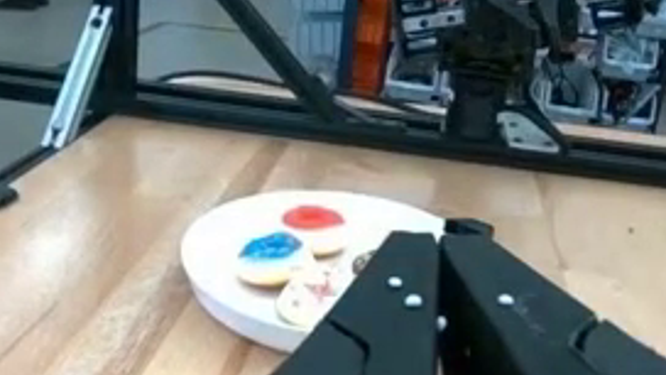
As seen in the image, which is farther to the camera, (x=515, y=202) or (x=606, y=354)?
(x=515, y=202)

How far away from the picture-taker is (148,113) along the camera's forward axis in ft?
2.56

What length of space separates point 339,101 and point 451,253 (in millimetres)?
689

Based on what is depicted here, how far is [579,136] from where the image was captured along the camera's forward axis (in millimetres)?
798

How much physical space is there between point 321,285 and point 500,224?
0.677 ft

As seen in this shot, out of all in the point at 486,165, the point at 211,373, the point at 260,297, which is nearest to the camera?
the point at 211,373

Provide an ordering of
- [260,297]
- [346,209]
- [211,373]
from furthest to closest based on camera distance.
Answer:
[346,209]
[260,297]
[211,373]

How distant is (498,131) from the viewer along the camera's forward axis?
75.7 cm

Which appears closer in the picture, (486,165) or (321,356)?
(321,356)

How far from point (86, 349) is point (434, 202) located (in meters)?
0.32

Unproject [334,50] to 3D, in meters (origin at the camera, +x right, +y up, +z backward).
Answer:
(0.005, 0.418, -2.380)

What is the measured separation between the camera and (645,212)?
2.192 ft

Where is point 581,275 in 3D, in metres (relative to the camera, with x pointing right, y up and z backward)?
(0.172, -0.060, -0.549)

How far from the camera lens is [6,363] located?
1.331 feet

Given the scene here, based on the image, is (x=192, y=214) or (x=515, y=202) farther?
(x=515, y=202)

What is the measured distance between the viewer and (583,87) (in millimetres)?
2077

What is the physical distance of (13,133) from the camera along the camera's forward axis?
2.73 m

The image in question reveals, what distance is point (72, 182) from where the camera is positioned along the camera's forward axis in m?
0.62

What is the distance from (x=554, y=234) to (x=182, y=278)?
28.6 cm

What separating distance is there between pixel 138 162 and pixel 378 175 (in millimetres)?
205

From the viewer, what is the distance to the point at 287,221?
0.53 m

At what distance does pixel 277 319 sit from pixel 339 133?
1.119 feet

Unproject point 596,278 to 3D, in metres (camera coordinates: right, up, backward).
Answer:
(0.183, -0.062, -0.551)
